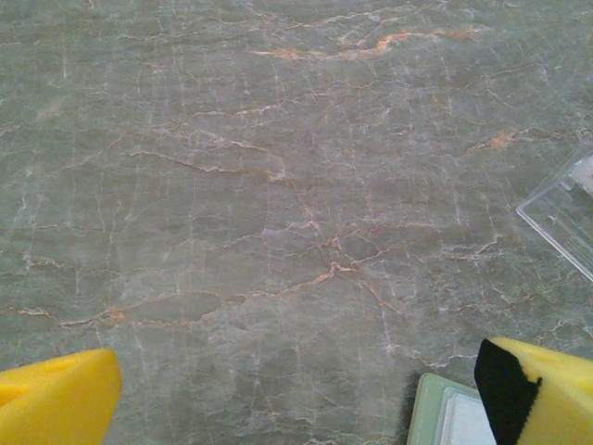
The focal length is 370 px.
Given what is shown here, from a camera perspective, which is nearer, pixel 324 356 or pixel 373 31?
pixel 324 356

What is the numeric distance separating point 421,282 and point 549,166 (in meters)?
0.13

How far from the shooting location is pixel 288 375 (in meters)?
0.19

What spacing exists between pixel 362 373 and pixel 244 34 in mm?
246

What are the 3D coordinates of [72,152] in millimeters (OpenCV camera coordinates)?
(-138, -45, 227)

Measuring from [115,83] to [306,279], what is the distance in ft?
0.61

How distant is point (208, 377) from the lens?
7.39 inches

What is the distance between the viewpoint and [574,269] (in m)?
0.22

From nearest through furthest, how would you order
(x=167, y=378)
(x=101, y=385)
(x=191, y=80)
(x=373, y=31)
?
(x=101, y=385) < (x=167, y=378) < (x=191, y=80) < (x=373, y=31)

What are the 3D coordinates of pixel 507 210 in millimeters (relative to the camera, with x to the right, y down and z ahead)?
(140, -8, 235)

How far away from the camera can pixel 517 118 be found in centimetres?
26.2

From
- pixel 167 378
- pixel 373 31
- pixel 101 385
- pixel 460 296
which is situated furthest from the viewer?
pixel 373 31

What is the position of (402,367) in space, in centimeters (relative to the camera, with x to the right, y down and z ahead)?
(6.0, 7.8, 19.6)

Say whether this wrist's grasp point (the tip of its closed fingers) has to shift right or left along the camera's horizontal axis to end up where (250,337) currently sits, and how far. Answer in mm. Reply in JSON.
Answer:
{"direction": "left", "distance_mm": 23}

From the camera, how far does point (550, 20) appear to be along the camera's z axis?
11.88 inches

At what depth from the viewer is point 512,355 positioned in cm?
7.9

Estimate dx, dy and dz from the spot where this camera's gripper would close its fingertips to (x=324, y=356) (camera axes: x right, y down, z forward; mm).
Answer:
(16, 37, 102)

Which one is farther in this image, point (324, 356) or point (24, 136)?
point (24, 136)

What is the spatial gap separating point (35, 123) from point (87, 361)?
0.21 metres

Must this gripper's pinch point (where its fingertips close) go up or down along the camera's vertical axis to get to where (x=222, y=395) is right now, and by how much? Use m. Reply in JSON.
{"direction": "down", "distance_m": 0.053}

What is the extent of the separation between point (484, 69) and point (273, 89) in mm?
163

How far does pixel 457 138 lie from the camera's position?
0.827ft

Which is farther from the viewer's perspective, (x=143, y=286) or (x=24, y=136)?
(x=24, y=136)

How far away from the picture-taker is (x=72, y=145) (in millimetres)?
229

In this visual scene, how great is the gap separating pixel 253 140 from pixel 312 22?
0.384 ft

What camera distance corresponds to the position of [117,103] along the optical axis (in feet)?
0.80

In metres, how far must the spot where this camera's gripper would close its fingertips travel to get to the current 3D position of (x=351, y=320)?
0.12
